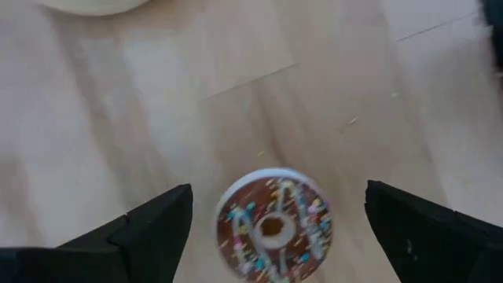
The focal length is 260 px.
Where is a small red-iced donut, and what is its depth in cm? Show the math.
Position in the image: (273, 222)
Edge pixels: (216, 225), (331, 225)
Apparent span = 331 − 216 = 115 px
Actual span ≈ 4.6 cm
Distance from the camera = focal length × actual span ÷ apparent span = 260 × 4.6 ÷ 115 = 10.4 cm
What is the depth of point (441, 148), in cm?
12.3
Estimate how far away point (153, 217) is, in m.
0.073
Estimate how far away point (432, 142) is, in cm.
12.2
